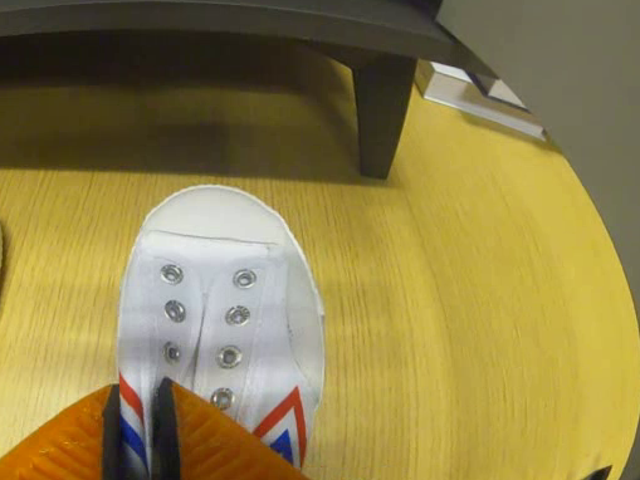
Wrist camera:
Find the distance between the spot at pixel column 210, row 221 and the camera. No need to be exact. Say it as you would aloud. seventeen centimetres
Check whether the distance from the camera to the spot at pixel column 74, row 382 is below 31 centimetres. yes
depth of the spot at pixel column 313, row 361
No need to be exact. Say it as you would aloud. fifteen centimetres
